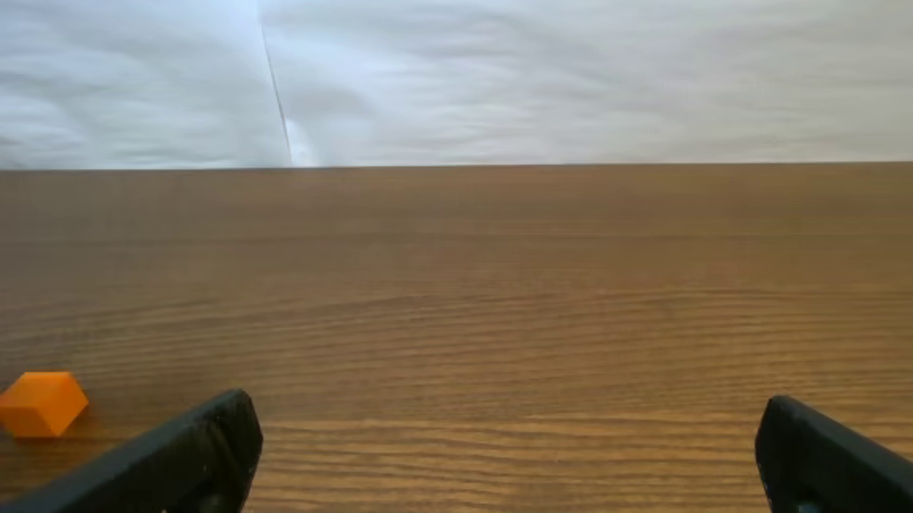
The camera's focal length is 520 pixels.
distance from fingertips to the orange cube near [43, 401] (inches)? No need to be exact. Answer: Around 13 inches, I'd say.
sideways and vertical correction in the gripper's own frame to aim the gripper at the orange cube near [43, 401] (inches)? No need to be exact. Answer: The gripper should go 10 inches left and 5 inches down.
